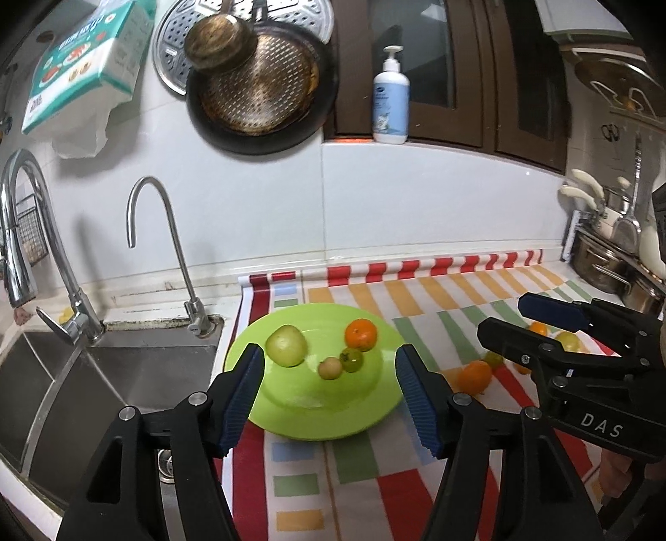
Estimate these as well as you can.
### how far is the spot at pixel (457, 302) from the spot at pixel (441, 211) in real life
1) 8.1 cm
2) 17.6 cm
2

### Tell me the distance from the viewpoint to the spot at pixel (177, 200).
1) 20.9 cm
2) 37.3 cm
2

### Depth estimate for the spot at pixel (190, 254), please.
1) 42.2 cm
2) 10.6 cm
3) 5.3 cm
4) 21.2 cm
1

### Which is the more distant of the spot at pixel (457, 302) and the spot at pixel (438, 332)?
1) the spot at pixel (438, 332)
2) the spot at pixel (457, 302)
2

